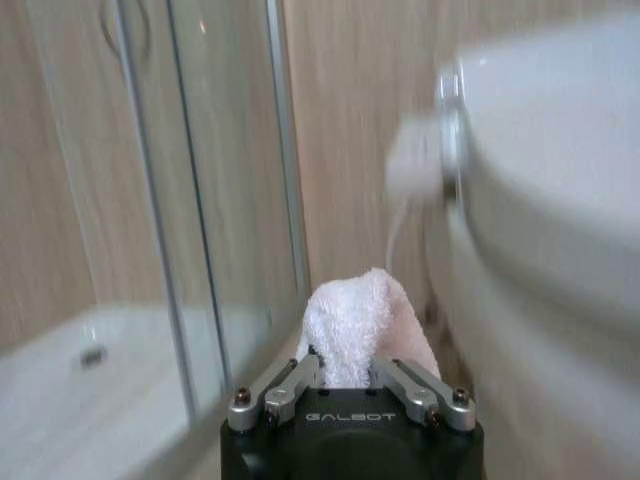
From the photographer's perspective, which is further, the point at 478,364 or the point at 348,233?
the point at 348,233

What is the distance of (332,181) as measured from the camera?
0.860 metres

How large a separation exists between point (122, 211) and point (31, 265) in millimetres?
288

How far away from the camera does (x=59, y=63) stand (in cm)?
98.8

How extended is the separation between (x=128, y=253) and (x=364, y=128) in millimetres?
810

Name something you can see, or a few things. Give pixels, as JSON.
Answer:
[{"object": "towel", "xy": [360, 322]}]

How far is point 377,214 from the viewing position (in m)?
0.841

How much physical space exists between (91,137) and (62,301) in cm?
41.4

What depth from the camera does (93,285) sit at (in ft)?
3.635

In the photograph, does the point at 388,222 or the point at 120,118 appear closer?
the point at 388,222

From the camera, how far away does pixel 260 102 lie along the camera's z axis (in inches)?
31.83

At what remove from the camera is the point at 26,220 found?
3.197 feet

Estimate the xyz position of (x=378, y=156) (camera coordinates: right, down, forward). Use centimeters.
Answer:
(14.5, -15.9, 81.4)

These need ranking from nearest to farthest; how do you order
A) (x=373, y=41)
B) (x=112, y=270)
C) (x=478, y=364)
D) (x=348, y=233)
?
(x=478, y=364)
(x=373, y=41)
(x=348, y=233)
(x=112, y=270)

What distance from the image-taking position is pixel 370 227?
0.854 meters

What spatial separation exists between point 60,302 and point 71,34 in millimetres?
625

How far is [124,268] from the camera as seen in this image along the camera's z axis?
1064 mm

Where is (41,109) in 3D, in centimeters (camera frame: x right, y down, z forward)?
(-87.0, -30.5, 100.9)
